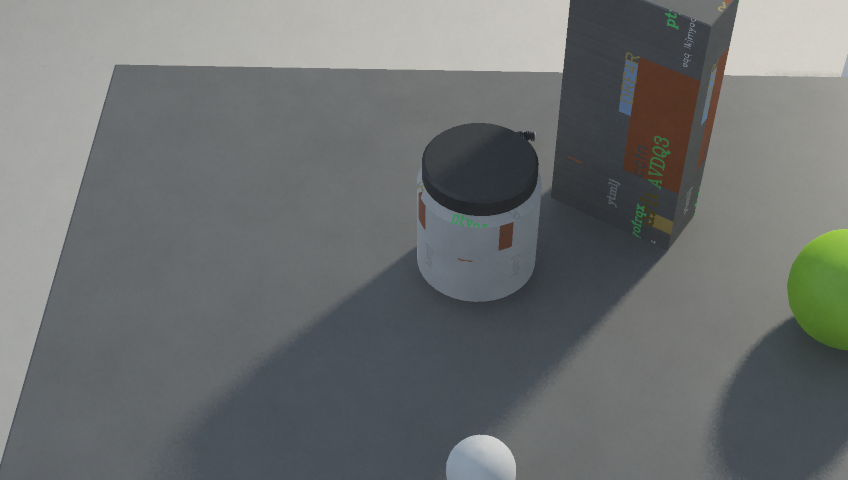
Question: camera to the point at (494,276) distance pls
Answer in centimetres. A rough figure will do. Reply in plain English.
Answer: 86 cm.

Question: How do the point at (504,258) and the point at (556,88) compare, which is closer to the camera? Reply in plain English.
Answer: The point at (504,258) is closer to the camera.

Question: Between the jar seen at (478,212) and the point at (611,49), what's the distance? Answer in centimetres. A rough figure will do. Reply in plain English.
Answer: Best guess: 13 cm.

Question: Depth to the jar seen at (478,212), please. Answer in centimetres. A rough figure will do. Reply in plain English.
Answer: The depth is 82 cm.

